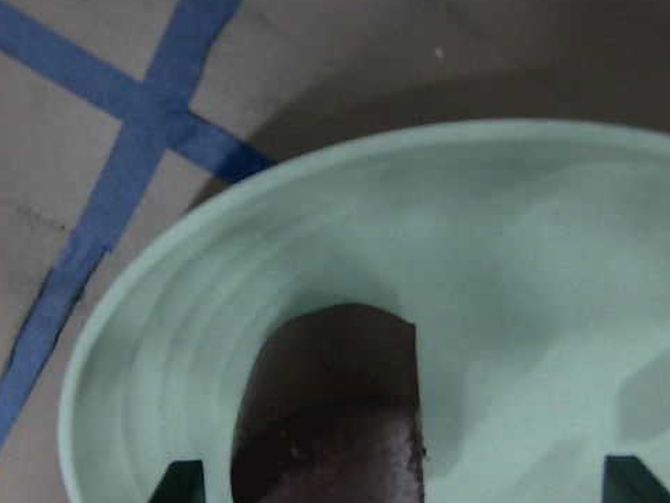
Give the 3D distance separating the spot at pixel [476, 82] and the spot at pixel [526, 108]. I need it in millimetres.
11
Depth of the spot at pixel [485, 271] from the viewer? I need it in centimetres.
13.9
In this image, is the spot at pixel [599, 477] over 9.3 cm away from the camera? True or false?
True.
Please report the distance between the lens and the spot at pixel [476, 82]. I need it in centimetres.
12.1
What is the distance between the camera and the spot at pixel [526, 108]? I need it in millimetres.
122
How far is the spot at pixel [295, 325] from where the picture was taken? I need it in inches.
5.7
